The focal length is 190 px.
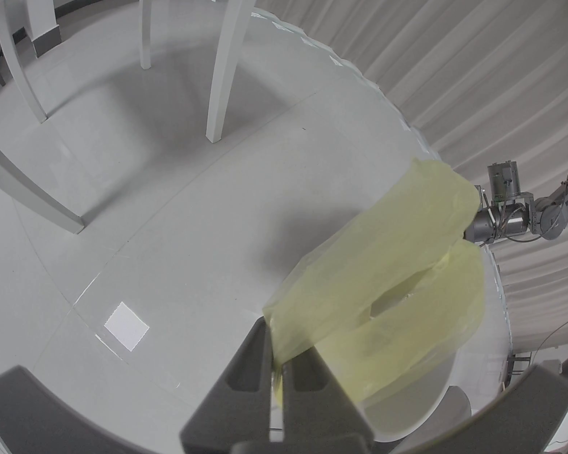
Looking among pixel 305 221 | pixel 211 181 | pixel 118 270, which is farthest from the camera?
pixel 305 221

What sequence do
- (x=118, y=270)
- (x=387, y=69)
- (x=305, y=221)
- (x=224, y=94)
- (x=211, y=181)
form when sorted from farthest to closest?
(x=387, y=69)
(x=305, y=221)
(x=211, y=181)
(x=224, y=94)
(x=118, y=270)

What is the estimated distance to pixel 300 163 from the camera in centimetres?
46.6

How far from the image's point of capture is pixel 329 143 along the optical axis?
54.2cm

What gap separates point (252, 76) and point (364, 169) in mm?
489

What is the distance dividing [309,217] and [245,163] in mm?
189

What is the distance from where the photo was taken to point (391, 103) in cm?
92.3

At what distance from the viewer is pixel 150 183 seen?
300 mm

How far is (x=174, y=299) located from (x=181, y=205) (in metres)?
0.169

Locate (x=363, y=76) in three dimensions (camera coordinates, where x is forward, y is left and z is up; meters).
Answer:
(0.872, -0.485, 0.876)

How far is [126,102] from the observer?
0.310 meters

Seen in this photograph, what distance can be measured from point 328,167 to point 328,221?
16.2cm

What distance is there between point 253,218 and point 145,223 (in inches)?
8.05

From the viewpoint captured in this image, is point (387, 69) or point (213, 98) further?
point (387, 69)

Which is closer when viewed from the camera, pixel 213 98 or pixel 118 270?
pixel 118 270

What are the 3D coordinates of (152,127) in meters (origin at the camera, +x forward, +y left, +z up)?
(0.327, 0.291, 0.221)

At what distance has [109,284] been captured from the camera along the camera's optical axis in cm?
22.7

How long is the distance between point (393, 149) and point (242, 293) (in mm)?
827

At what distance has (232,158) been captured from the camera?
389 mm

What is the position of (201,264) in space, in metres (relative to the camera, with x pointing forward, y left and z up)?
(0.306, 0.142, -0.066)

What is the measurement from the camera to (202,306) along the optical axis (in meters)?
0.286

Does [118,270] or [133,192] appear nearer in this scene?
[118,270]

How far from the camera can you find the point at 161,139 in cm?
33.0
